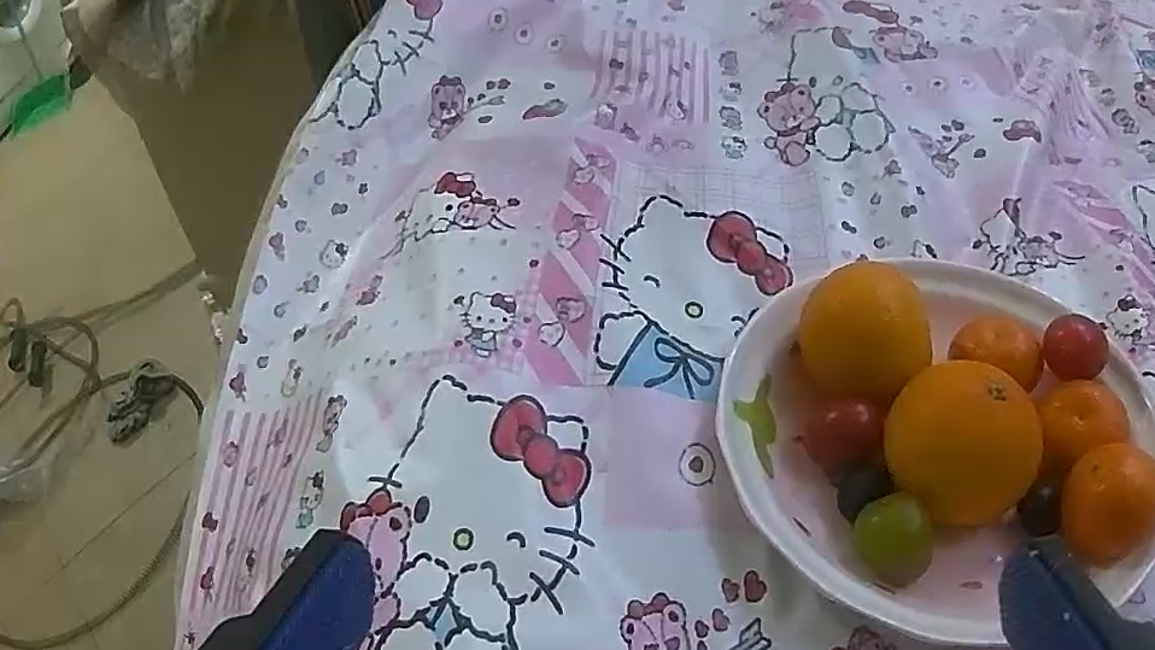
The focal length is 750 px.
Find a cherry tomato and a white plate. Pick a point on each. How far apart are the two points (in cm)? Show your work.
Cherry tomato: at (844, 427), depth ≈ 28.0 cm
White plate: at (784, 492), depth ≈ 27.6 cm
Offset across the image ≈ 3.4 cm
Depth offset = 28.0 − 27.6 = 0.4 cm
Distance = √(offset across the image² + depth offset²) = √(3.4² + 0.4²) = 3.4 cm
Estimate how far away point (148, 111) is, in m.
0.667
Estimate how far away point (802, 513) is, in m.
0.271
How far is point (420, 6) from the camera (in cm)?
43.1
